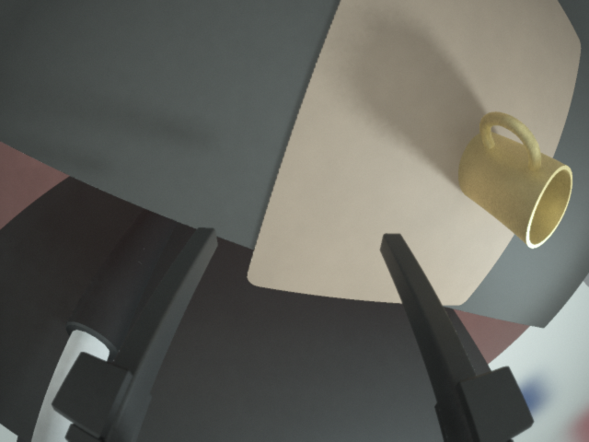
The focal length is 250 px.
Which direction along each gripper axis, and how far, to get the fingertips on the mug at (515, 180) (inches)?
=> right by 5.9 / up by 1.5 / forward by 0.6
In the wrist camera's image, what's the vertical gap between the spot at pixel (159, 83) and the gripper's pointing direction (inches)?
=> up by 3.5
Report the distance the spot at pixel (159, 83) lies ahead of the fingertips along the gripper's heading. In inches, please.
=> 1.7
How far does the arm still need to advance before the fingertips are even with the spot at pixel (393, 112) (inches)?
=> 2.5
How far does the hand need to go straight ahead to be even with the spot at pixel (409, 244) (inches)?
=> 3.0
